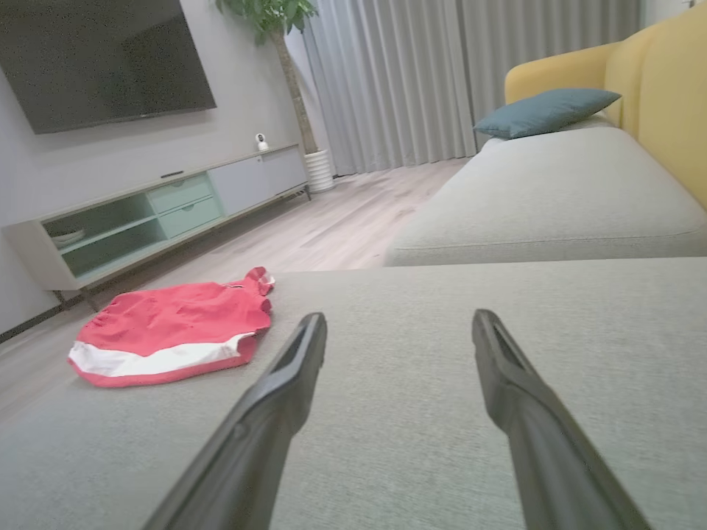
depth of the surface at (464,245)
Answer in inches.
24.4
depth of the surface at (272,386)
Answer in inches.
3.2
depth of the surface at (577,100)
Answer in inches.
57.1
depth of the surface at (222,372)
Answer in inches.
14.0
